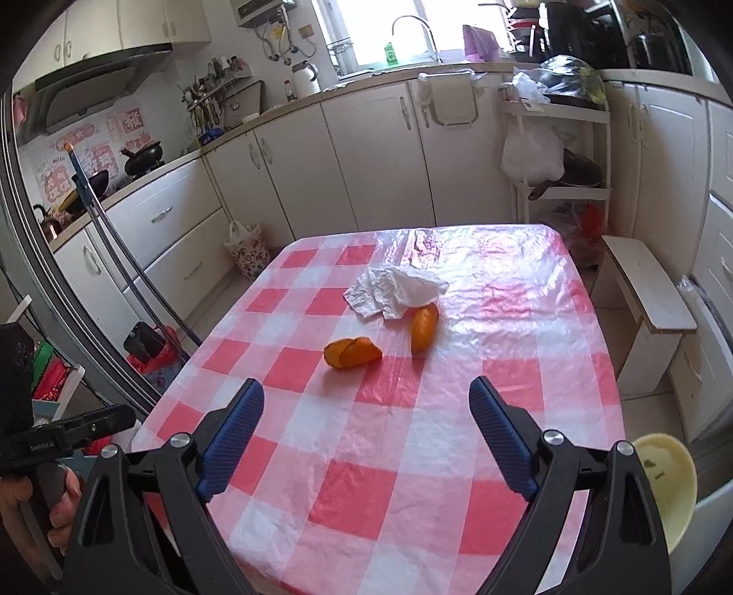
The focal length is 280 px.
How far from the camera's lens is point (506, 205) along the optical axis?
100.1 cm

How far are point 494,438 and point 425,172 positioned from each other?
1.146 m

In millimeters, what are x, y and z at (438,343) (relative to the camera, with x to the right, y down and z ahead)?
(71, 37, 271)

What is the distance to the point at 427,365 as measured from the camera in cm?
25.5

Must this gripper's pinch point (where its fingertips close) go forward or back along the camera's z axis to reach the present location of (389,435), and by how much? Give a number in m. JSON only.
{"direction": "forward", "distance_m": 0.080}

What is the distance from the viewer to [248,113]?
1.335m

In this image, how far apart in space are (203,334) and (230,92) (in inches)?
60.93

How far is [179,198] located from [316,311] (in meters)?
1.262

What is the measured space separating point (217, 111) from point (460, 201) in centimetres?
161.6

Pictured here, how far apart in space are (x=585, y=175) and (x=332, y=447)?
106.6cm

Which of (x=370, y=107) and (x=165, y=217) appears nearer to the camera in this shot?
(x=370, y=107)

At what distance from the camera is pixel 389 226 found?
49.93 inches

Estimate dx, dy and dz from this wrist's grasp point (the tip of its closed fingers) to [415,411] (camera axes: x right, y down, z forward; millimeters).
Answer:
(40, 50, 92)

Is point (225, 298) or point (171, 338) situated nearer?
point (171, 338)

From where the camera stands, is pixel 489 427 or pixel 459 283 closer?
pixel 489 427

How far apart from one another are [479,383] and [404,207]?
3.873 ft

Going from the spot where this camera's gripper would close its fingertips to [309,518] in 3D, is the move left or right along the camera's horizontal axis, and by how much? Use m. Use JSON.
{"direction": "left", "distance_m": 0.044}

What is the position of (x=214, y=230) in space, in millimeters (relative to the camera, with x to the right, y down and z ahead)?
(-827, -414, 1339)

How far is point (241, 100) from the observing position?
1317 mm

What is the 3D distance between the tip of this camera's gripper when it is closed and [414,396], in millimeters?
118

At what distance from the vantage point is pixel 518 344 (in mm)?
241

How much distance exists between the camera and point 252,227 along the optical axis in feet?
4.671

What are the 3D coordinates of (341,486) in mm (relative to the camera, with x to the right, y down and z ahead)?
(-19, 136, 182)

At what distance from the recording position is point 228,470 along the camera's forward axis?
7.3cm

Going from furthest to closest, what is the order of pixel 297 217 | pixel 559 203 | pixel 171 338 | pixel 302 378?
1. pixel 297 217
2. pixel 559 203
3. pixel 171 338
4. pixel 302 378

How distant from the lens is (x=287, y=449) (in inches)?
8.54

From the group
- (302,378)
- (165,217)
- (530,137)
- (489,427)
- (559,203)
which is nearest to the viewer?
(489,427)
